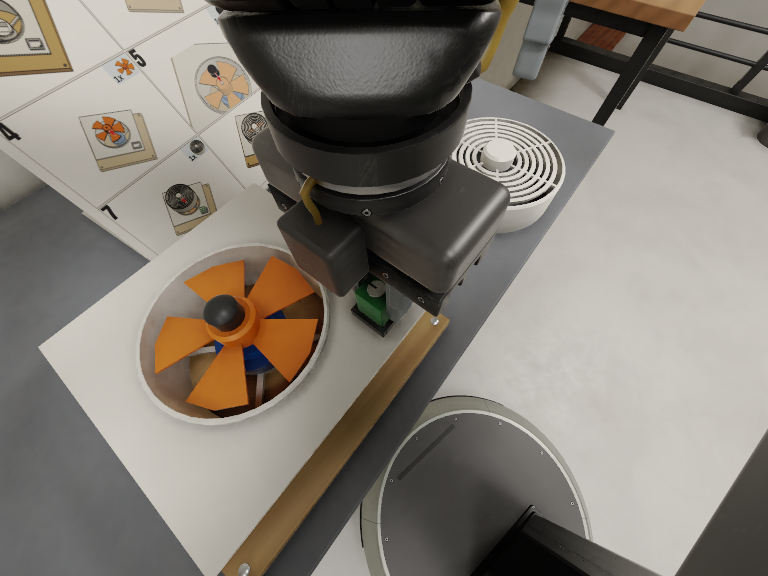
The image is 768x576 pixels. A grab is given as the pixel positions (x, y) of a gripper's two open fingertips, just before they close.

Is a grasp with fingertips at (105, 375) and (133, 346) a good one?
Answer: No

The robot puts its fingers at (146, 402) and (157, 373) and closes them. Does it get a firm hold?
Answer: No

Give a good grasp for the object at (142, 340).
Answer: [[147, 417], [177, 385]]

